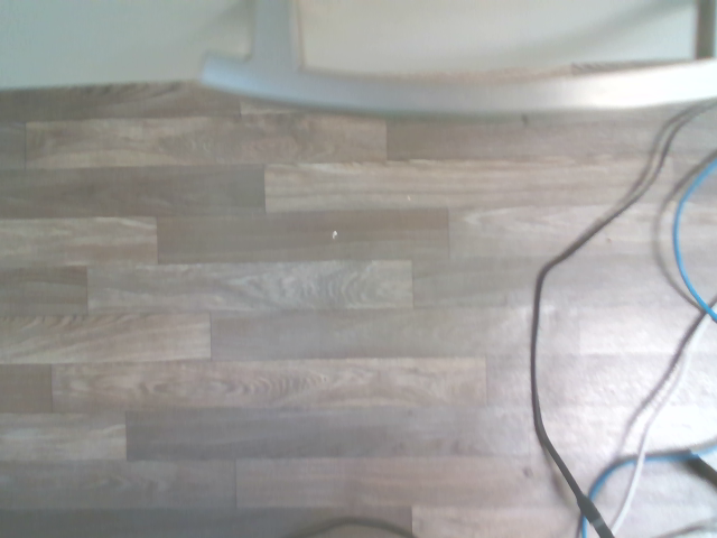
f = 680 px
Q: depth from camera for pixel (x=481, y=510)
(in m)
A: 0.922 m.
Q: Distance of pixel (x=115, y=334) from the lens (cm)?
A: 94.3 cm.
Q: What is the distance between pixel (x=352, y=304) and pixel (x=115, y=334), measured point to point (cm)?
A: 32.9 cm.
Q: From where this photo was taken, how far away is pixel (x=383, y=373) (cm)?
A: 92.8 cm.
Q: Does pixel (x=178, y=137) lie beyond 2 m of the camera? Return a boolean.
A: False
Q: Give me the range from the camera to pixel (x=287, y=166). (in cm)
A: 93.1 cm.
